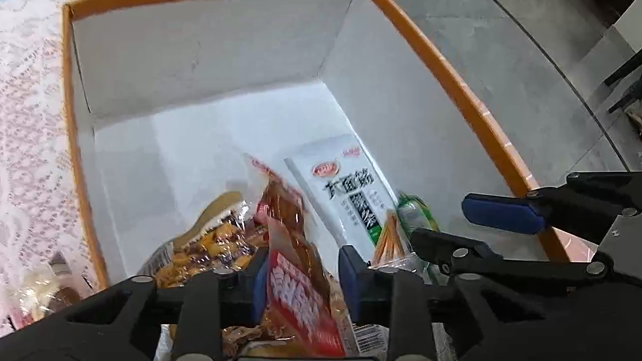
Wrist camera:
Q: Tell me how far it is between the wrapped snack near (42, 285) and the green sausage stick near (414, 213).
(A) 23.9 cm
(B) 41.7 cm
A: A
Q: Okay, and how long is the white snack packet near (349, 193)?
(A) 25.5 cm
(B) 8.8 cm
(C) 14.9 cm
A: B
